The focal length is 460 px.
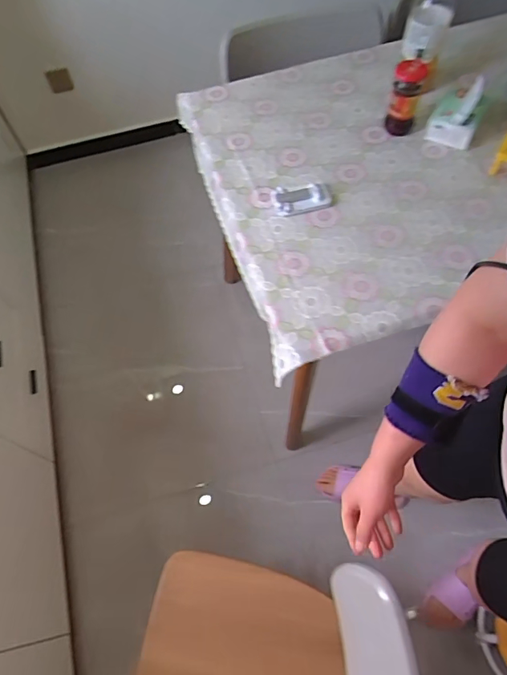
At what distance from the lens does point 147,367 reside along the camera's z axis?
1.710 m

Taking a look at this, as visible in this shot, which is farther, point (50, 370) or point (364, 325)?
point (50, 370)

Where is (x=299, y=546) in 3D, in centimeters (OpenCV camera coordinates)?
(13.4, 60.7, 133.6)

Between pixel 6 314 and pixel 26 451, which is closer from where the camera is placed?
pixel 26 451

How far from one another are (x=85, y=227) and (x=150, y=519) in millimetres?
1340

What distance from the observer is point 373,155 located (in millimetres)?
971

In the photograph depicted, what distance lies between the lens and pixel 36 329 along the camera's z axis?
1.568 metres

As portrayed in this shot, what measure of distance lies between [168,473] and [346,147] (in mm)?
1104

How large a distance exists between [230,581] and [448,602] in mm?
683

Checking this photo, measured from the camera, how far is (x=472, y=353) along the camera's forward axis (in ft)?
1.592

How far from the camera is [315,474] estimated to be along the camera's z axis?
4.757 feet

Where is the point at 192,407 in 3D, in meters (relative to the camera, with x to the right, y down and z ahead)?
(-0.212, 0.245, 1.606)

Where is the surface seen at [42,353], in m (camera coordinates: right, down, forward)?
(-0.709, 0.052, 1.543)

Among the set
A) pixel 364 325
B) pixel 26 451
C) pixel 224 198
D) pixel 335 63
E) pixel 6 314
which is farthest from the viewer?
pixel 6 314

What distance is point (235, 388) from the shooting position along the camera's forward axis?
161.2 cm

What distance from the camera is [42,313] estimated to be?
170.6cm

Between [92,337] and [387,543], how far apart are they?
4.499 ft

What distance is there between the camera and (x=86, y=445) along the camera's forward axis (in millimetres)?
1551

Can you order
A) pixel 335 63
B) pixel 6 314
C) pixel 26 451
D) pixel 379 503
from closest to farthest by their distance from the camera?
pixel 379 503 → pixel 335 63 → pixel 26 451 → pixel 6 314

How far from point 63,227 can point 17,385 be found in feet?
3.195

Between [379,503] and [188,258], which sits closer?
[379,503]

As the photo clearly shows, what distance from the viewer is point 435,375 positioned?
51.4 cm

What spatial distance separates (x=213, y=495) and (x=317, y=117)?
1127 mm
